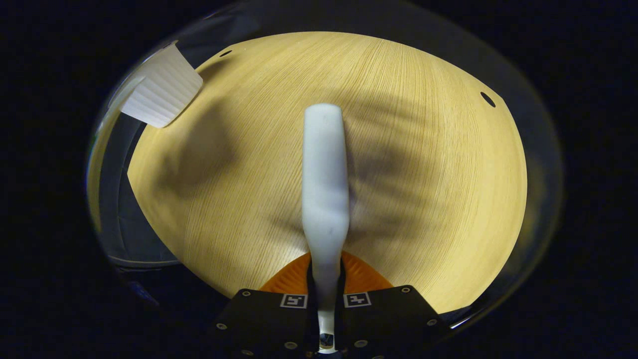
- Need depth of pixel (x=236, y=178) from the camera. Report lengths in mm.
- about 167 mm
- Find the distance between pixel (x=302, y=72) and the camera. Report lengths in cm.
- about 18.8 cm
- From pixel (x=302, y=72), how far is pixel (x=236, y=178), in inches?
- about 7.9 in
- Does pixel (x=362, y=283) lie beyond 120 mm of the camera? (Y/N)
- N
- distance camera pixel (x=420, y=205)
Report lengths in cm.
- about 14.0 cm
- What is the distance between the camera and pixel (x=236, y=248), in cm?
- about 15.2 cm
